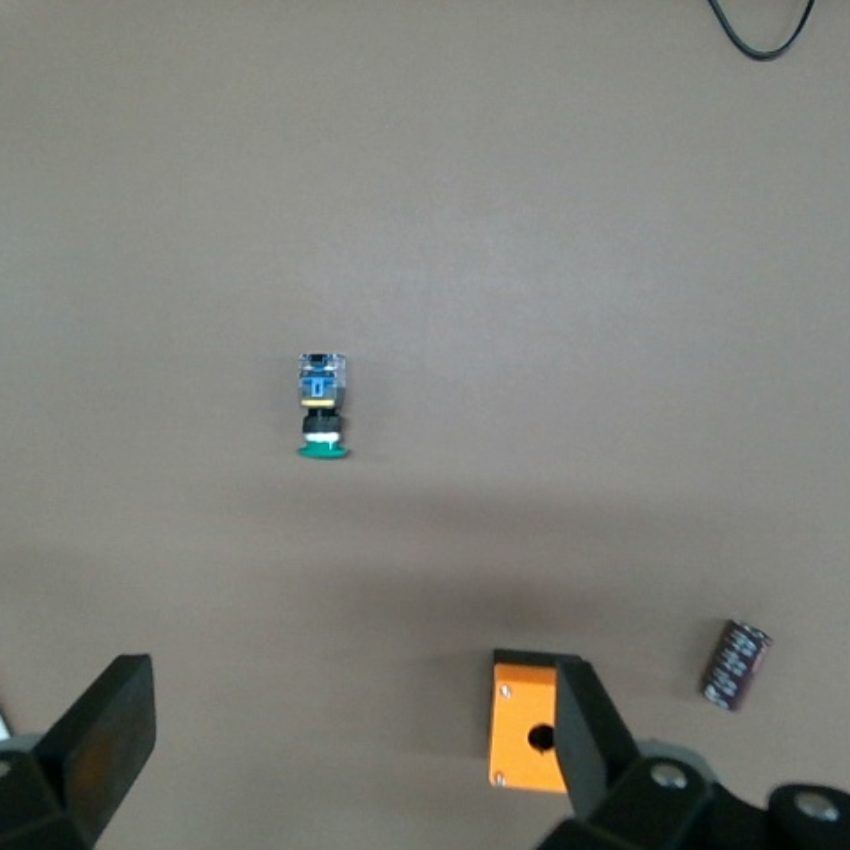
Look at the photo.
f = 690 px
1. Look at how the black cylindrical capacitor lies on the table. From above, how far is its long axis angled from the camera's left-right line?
64°.
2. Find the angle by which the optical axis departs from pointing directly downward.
5°.
